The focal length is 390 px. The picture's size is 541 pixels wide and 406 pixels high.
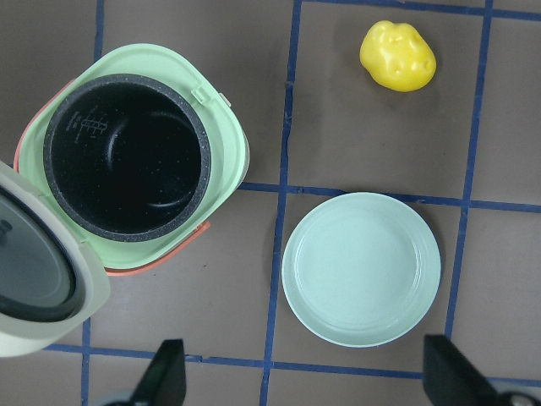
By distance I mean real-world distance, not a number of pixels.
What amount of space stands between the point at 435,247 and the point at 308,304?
0.590ft

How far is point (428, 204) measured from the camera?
510 mm

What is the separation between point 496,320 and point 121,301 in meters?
0.51

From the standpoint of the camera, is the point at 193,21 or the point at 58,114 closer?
the point at 58,114

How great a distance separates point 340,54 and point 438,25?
0.13 meters

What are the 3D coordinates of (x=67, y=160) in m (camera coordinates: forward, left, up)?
(0.362, 0.194, 0.037)

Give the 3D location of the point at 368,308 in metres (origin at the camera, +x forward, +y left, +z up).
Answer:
(0.517, -0.124, -0.143)

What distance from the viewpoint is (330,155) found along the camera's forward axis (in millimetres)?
503

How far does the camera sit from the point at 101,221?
1.176 feet

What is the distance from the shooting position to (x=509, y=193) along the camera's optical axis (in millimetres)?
507

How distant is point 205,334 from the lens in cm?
52.8

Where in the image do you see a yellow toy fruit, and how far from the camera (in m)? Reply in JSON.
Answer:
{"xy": [398, 56], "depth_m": 0.444}

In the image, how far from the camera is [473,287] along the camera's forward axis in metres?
0.52

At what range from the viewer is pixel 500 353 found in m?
0.53

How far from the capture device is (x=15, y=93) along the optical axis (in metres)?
0.49

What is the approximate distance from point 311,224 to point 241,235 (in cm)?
9.4

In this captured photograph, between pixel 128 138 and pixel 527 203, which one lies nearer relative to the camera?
pixel 128 138
